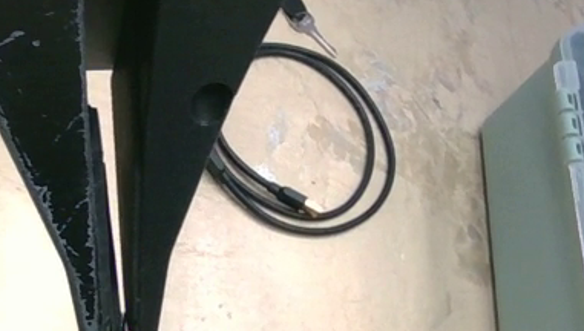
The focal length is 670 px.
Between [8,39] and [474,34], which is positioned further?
[474,34]

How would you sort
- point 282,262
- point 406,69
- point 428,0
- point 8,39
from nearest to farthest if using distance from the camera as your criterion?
point 8,39
point 282,262
point 406,69
point 428,0

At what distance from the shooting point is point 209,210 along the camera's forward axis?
448 mm

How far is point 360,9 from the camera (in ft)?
2.01

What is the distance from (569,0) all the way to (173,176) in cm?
73.4

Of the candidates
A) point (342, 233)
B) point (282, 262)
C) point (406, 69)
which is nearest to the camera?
point (282, 262)

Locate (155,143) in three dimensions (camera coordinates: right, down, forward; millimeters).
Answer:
(-25, -4, 118)

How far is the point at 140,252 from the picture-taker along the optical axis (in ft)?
0.44

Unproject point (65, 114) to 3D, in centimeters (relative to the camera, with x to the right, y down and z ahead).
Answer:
(-3.8, -0.9, 10.9)

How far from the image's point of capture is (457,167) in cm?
57.6

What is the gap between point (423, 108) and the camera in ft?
1.94

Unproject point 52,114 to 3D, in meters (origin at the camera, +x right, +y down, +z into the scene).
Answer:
(-0.040, -0.009, 0.108)

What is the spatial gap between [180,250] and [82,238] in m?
0.30

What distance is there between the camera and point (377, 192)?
525 millimetres

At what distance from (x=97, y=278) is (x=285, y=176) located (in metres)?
0.36

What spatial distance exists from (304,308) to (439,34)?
315mm

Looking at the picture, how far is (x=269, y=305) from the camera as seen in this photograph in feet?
1.43

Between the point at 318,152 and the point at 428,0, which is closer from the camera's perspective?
the point at 318,152

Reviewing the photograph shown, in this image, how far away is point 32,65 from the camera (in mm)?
99

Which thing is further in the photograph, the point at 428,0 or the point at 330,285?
the point at 428,0

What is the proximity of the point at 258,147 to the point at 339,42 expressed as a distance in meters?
0.14

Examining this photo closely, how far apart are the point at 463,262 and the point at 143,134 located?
1.474 ft

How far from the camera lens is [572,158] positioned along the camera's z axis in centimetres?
46.0
